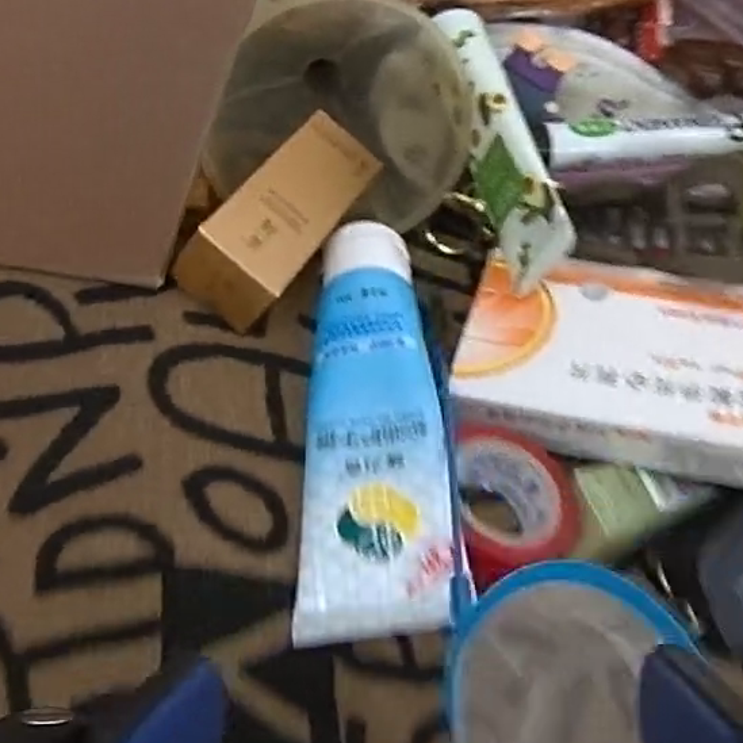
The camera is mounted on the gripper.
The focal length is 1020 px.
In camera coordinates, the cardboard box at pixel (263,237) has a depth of 11 inches.
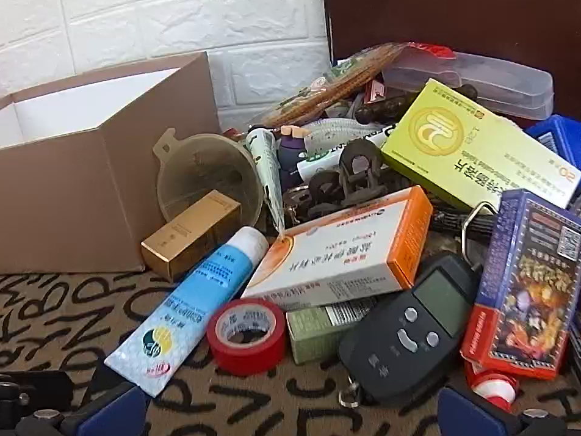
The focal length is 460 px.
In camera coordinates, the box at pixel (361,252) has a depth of 9 inches.
